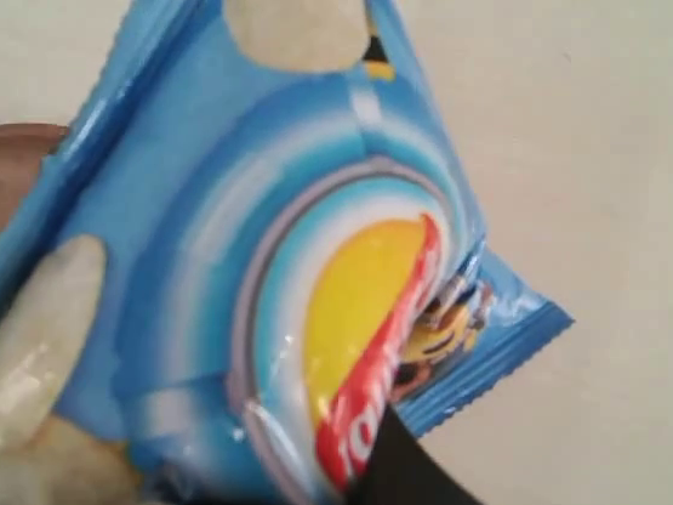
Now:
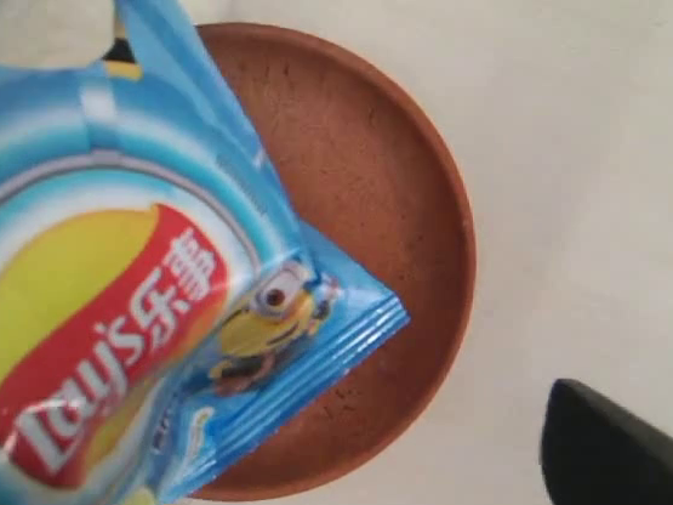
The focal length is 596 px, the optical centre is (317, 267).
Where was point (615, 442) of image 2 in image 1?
on the gripper
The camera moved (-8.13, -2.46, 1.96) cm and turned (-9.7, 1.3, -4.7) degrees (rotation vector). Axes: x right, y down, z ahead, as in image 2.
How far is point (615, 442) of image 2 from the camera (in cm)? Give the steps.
In image 1: it moves with the camera, so can't triangulate
Depth ≈ 9.4 cm
